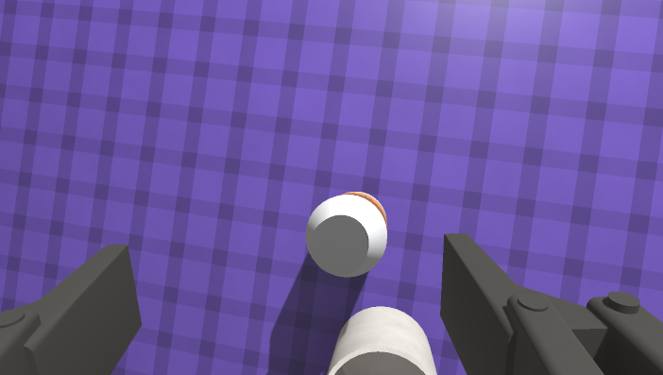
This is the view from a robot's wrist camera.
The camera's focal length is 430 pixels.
- So how far away from us is the mug located at x=379, y=366 in this picture in inches?
- 13.7 inches
- So how far away from us is the bottle located at x=347, y=234 in this picture in inches?
- 8.8 inches
- So how far away from us is the surface at x=384, y=368 in this picture in inches?
- 13.7 inches
